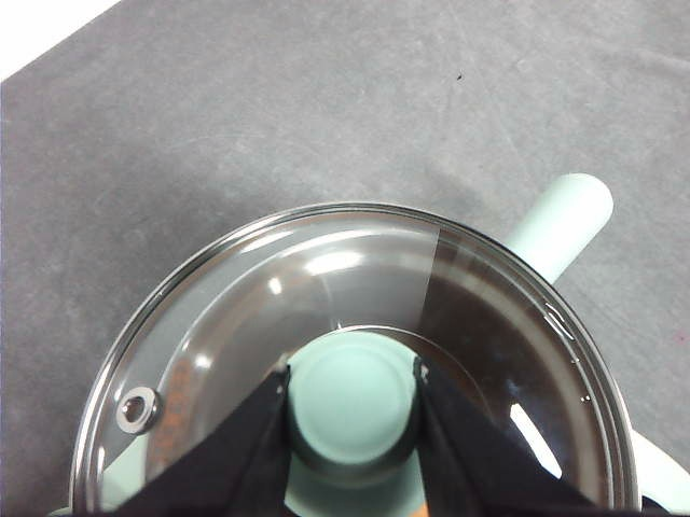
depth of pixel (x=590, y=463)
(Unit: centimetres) 14.5 cm
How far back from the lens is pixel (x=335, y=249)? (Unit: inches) 7.0 in
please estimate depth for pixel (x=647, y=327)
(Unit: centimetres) 33.2 cm
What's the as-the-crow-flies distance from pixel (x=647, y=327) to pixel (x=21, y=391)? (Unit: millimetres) 405 mm
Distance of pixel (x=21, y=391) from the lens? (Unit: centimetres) 30.2 cm
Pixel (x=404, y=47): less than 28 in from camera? Yes
